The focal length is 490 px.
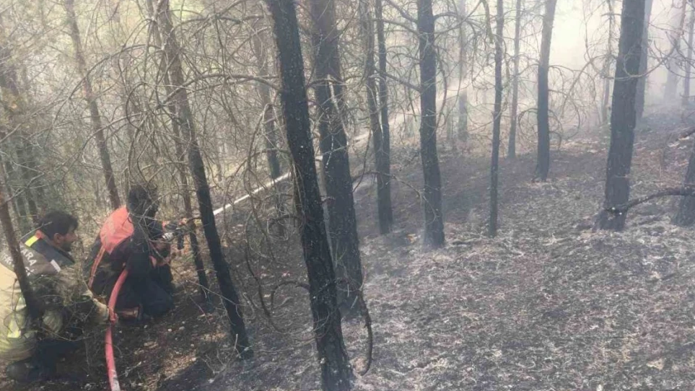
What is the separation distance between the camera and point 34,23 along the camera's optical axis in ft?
23.8

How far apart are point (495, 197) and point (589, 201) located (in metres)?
2.38

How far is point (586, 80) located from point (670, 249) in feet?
12.1

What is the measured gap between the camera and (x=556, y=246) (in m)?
8.56

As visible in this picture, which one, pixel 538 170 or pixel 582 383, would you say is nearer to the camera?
pixel 582 383

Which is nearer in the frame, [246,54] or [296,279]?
[246,54]

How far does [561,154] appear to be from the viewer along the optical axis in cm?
1313

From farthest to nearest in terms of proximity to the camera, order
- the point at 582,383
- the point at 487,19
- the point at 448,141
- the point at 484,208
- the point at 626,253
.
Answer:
the point at 448,141 > the point at 484,208 > the point at 626,253 > the point at 487,19 > the point at 582,383

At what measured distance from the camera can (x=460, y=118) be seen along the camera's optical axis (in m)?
15.5

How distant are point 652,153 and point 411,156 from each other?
5.70 meters

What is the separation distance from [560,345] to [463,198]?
5.48 metres

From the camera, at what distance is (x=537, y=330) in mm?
6309

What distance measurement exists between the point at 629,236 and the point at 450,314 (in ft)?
12.3

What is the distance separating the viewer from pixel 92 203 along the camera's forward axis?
741 cm

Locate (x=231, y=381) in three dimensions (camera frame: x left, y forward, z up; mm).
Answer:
(1355, 5638, -2163)

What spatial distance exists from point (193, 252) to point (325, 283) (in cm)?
237

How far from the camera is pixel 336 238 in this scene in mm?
6303

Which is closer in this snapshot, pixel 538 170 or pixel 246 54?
pixel 246 54

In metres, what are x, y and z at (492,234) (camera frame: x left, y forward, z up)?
(-2.71, 9.28, -0.74)

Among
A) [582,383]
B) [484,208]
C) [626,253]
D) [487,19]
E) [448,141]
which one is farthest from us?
[448,141]

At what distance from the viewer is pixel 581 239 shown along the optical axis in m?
8.61

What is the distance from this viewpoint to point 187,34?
505 cm

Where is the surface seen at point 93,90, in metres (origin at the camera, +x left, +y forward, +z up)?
(2.85, 5.35, 1.18)
